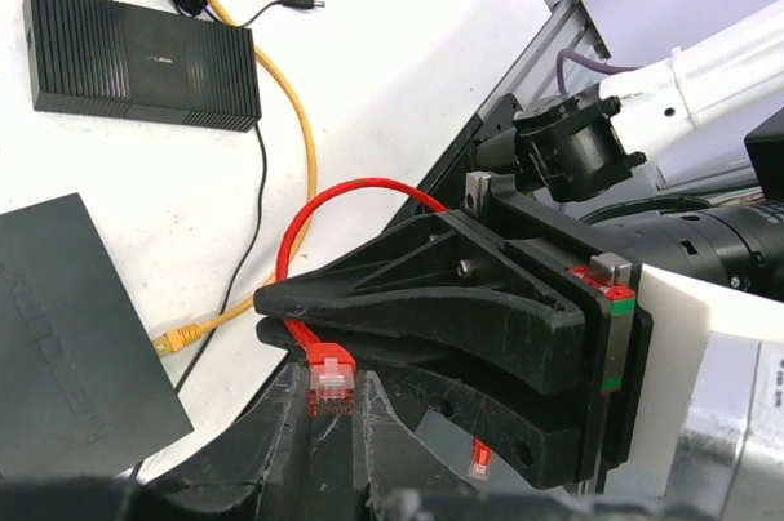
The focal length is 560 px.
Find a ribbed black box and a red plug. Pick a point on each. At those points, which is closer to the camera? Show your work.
Ribbed black box: pixel (137, 63), depth ≈ 34.5 cm
Red plug: pixel (331, 364), depth ≈ 14.8 cm
Comparison: 14.8 < 34.5
Answer: red plug
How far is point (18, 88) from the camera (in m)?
0.330
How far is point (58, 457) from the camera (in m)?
0.304
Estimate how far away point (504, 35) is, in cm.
59.6
